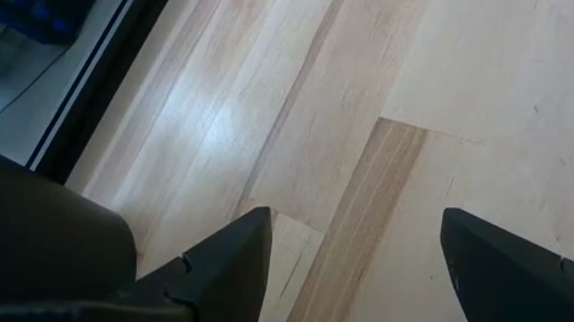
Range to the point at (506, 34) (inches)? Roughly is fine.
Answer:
Approx. 6 in
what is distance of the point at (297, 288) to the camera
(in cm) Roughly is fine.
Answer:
Approx. 16 cm
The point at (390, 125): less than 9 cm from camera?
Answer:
No
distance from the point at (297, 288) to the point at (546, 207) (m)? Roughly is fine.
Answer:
Approx. 0.09 m
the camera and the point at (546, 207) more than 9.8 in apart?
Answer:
No
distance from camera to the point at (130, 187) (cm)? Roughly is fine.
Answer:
Approx. 23 cm
